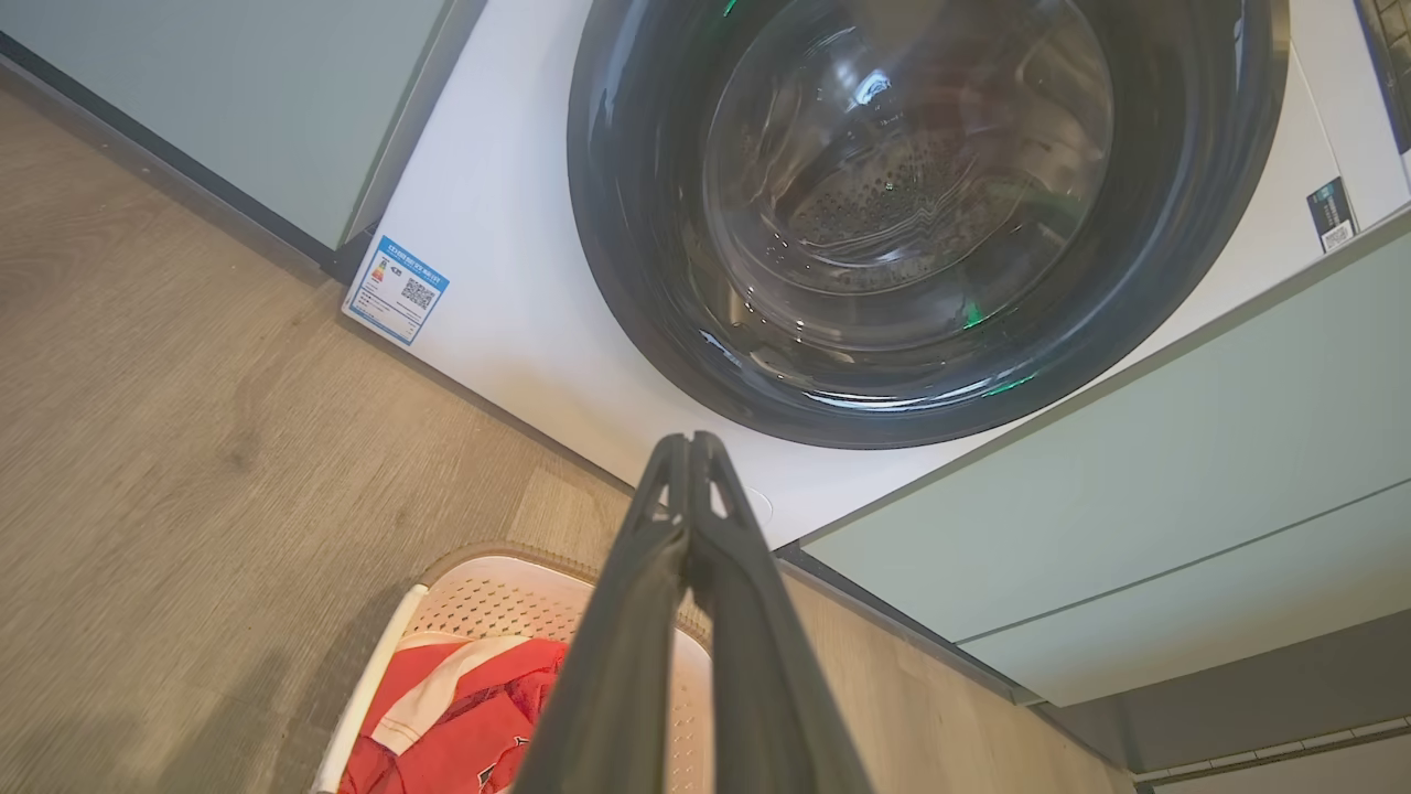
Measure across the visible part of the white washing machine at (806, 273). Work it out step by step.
Physical span ≈ 82.5 cm
Edge pixels: (357, 273), (1293, 273)
Span in the image = 1293 − 357 = 936 px
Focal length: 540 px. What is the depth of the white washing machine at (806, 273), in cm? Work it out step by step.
Depth = focal length × physical span ÷ span in the image = 540 × 82.5 ÷ 936 = 47.6 cm
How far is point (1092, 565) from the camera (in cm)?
74.6
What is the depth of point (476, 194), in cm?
44.1
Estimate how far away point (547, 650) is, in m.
0.469
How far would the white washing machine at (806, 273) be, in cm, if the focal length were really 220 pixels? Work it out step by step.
Depth = focal length × physical span ÷ span in the image = 220 × 82.5 ÷ 936 = 19.4 cm
